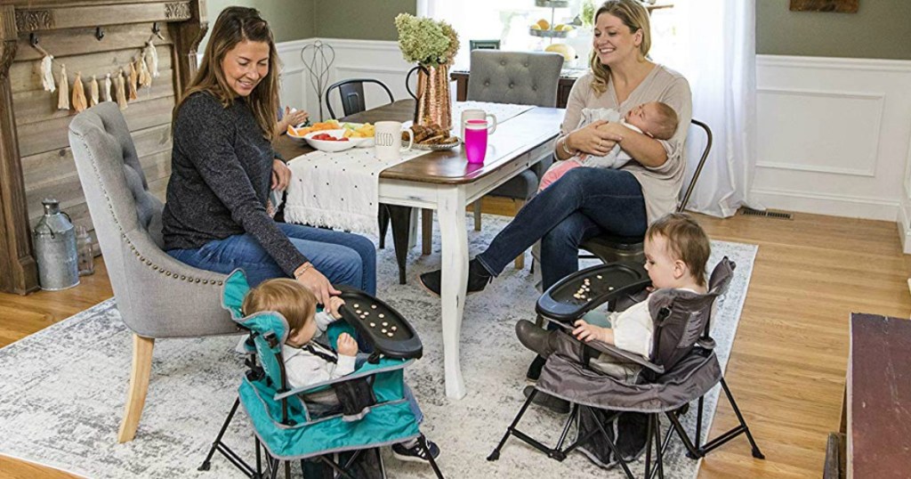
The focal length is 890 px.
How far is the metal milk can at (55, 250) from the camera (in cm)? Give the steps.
Edge pixels: (50, 198), (60, 290)
Actual size ≈ 37.2 cm
Apparent size = √((60 - 50)² + (290 - 198)²) = 93 px
Depth = focal length · actual size / apparent size = 890 · 37.2 / 93 = 356.0 cm
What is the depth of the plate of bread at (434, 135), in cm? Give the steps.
Edge pixels: (402, 137), (458, 137)
Actual size ≈ 18.4 cm
Apparent size = 458 - 402 = 56 px
Depth = focal length · actual size / apparent size = 890 · 18.4 / 56 = 292.4 cm
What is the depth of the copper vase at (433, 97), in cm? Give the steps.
Edge pixels: (445, 64), (445, 130)
Actual size ≈ 23.8 cm
Apparent size = 130 - 64 = 66 px
Depth = focal length · actual size / apparent size = 890 · 23.8 / 66 = 320.9 cm
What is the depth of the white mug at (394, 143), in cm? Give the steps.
Edge pixels: (373, 137), (414, 137)
Actual size ≈ 12.6 cm
Apparent size = 414 - 373 = 41 px
Depth = focal length · actual size / apparent size = 890 · 12.6 / 41 = 273.5 cm
